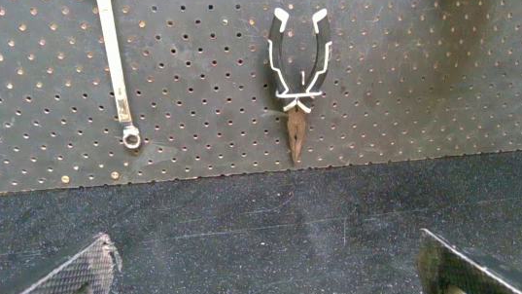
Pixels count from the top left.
tool tip to the wrench @ (120, 90) along axis - 22.1 centimetres
gripper lateral delta to the wrench @ (120, 90) - Left: 15.1 centimetres
